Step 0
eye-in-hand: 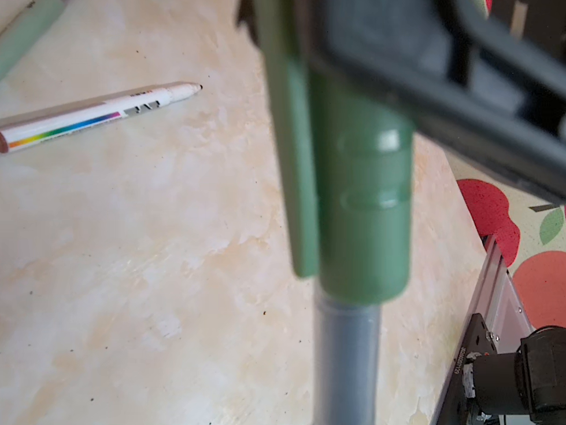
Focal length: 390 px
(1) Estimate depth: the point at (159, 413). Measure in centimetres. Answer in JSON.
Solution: {"value_cm": 20.7}
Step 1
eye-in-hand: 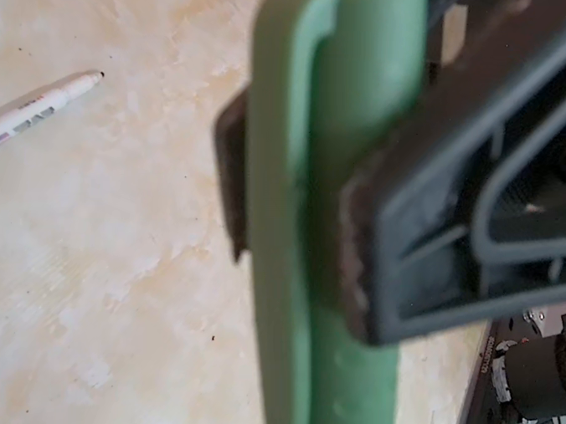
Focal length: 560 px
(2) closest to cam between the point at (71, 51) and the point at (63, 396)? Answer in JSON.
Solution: {"value": "point at (63, 396)"}
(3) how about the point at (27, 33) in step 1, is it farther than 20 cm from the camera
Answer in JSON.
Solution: {"value": true}
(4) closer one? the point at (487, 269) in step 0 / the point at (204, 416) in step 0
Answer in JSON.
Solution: {"value": "point at (204, 416) in step 0"}
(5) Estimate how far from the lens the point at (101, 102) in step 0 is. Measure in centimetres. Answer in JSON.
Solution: {"value_cm": 22.9}
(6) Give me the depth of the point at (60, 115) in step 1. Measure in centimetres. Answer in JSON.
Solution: {"value_cm": 30.5}
